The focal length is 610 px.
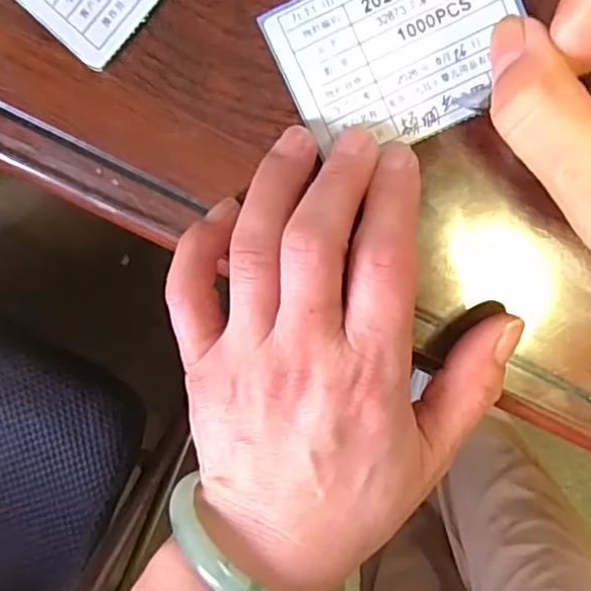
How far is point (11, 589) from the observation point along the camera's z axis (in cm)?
63.3

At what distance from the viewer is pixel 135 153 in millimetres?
223

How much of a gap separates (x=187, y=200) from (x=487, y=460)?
2.064ft

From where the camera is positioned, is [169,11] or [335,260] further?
[169,11]

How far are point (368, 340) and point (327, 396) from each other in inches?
0.88

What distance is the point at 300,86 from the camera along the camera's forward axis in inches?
8.25

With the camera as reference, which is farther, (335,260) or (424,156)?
(424,156)

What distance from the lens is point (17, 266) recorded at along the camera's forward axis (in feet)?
3.586

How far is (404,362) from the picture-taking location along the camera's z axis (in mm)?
199

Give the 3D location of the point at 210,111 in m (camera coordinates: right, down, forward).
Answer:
(-0.030, -0.067, 0.218)

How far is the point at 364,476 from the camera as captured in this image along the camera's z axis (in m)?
0.202

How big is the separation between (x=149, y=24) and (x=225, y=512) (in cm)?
17.2

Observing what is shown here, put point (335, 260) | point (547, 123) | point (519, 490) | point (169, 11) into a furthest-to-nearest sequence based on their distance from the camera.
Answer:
point (519, 490), point (169, 11), point (335, 260), point (547, 123)

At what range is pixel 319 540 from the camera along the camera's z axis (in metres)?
0.206

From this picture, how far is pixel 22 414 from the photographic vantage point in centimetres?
59.8

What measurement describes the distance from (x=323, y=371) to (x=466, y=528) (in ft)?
2.043

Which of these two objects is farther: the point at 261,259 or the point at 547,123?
the point at 261,259

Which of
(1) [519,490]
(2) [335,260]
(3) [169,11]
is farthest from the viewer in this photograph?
(1) [519,490]

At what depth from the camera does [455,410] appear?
0.214m

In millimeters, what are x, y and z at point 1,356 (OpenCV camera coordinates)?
(-272, 55, 588)

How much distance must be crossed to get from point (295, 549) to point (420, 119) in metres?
0.153

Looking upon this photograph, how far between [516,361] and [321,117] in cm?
11.8

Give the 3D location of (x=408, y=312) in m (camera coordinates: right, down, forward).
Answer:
(0.037, 0.005, 0.195)
